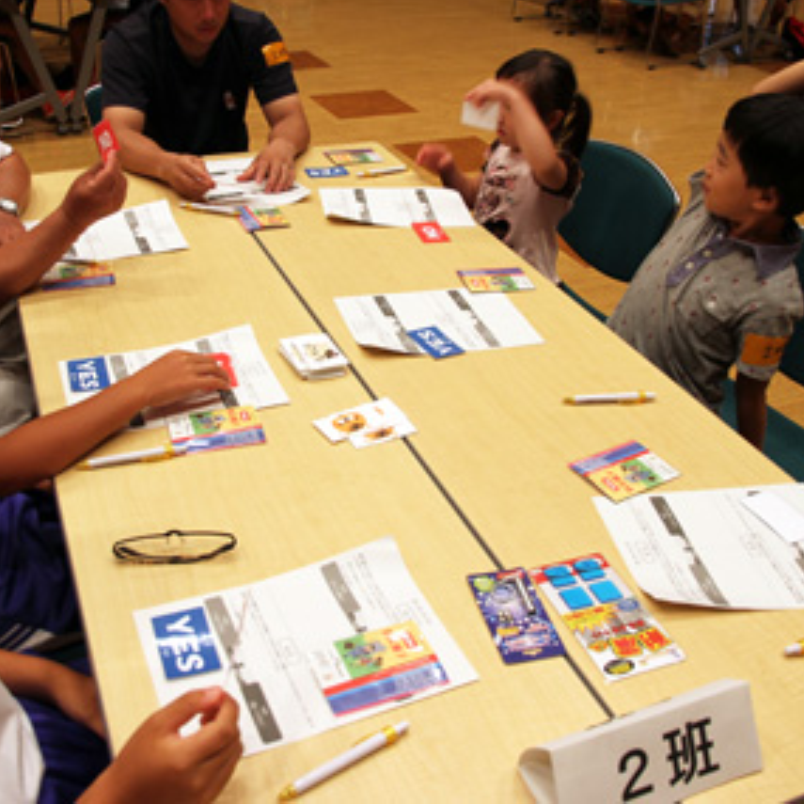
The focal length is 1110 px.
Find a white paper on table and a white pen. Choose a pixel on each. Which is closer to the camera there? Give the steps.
White paper on table: at (297, 641), depth ≈ 103.6 cm
White pen: at (345, 760), depth ≈ 92.9 cm
Comparison: 92.9 < 103.6
Closer: white pen
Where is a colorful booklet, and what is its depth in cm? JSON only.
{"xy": [605, 616], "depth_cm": 108.5}
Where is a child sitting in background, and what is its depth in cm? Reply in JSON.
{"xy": [746, 235], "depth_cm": 163.1}
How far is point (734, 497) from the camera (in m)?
1.24
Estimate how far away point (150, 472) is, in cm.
124.2
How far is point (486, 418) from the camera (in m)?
1.36
